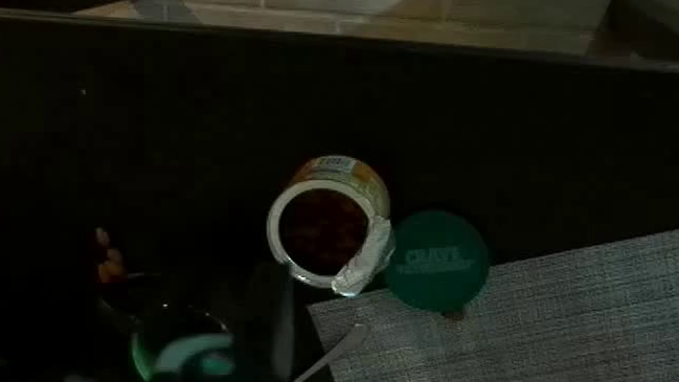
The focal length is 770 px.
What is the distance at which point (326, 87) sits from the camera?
1.917 feet

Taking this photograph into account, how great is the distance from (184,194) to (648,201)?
0.36 metres

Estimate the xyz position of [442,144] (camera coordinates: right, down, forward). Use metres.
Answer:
(0.078, -0.035, 0.583)

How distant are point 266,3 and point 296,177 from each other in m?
0.85

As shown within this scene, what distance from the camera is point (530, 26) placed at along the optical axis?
4.205ft

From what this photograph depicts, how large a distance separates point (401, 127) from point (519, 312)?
0.18 m

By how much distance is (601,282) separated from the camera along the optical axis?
23.55 inches

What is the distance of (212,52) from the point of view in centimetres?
59.2

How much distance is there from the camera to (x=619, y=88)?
0.54 m

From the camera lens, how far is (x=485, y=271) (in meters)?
0.60

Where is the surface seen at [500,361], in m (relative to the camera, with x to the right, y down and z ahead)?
(0.135, 0.143, 0.636)

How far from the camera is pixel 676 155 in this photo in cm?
55.4

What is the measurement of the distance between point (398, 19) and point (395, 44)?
77.2 cm

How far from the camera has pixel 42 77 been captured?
0.62 metres

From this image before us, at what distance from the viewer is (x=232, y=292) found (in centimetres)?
58.5

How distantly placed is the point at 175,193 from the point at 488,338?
0.29 metres

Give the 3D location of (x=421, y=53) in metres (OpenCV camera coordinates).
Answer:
(0.060, -0.100, 0.562)

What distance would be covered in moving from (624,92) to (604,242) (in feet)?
0.39
